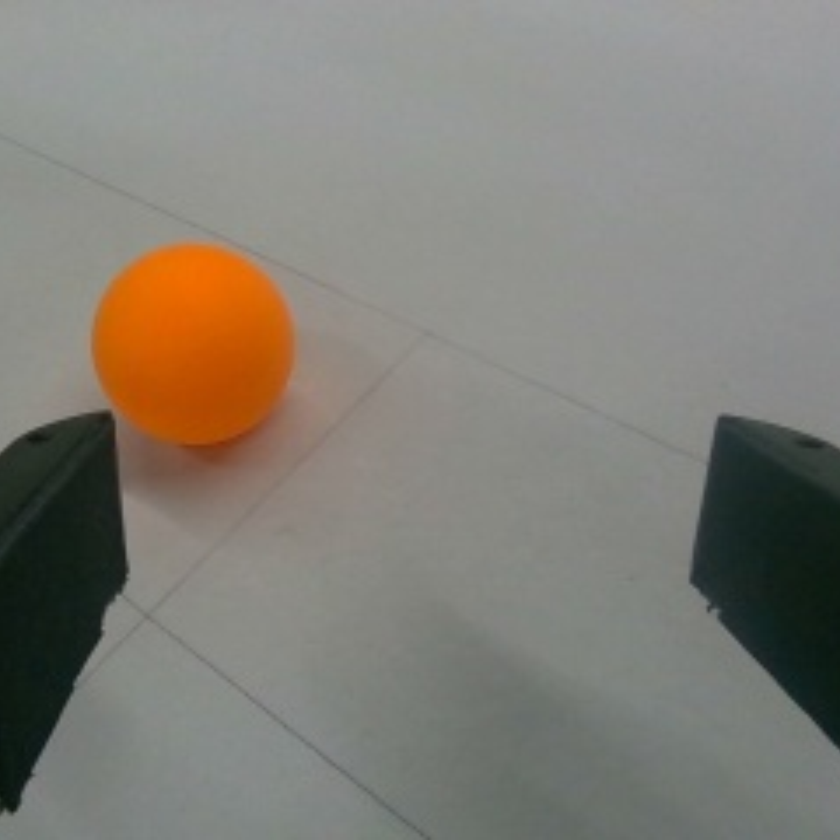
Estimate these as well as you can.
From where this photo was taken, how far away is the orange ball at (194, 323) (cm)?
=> 13.7
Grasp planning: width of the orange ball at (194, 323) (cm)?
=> 3.8
